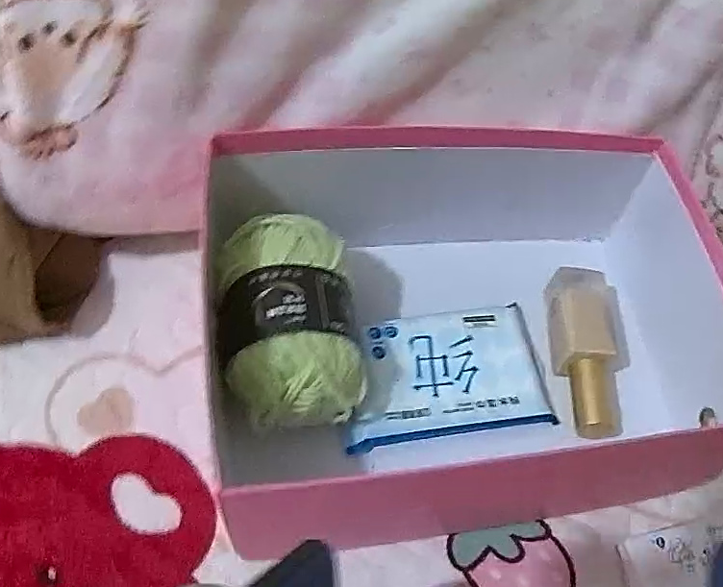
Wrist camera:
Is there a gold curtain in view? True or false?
false
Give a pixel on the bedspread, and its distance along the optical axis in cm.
(10, 523), 35.0 centimetres
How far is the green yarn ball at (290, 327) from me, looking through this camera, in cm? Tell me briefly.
Its depth is about 35.8 centimetres.
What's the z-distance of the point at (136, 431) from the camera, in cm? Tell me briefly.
39.2 centimetres, roughly.
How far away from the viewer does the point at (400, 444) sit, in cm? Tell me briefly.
40.1 centimetres.
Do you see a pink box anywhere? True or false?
true
